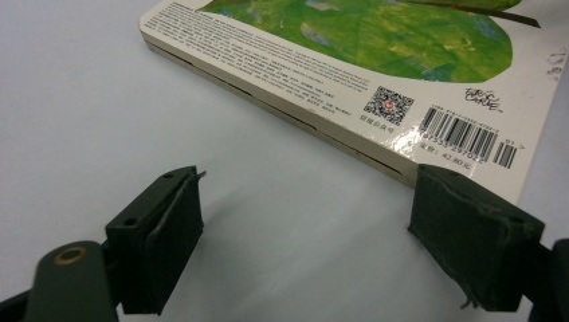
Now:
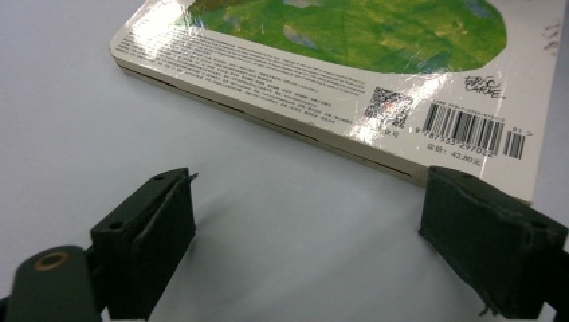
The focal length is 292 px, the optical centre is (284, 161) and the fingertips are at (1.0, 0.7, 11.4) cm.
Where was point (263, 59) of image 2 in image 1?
[277, 50]
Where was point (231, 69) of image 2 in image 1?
[246, 54]
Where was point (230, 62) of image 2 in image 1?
[246, 48]
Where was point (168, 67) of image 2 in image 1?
[188, 46]
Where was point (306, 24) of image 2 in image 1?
[323, 25]
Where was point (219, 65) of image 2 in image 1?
[235, 49]
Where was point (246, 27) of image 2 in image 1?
[266, 20]
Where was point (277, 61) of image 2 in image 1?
[289, 52]
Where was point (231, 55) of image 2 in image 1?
[248, 43]
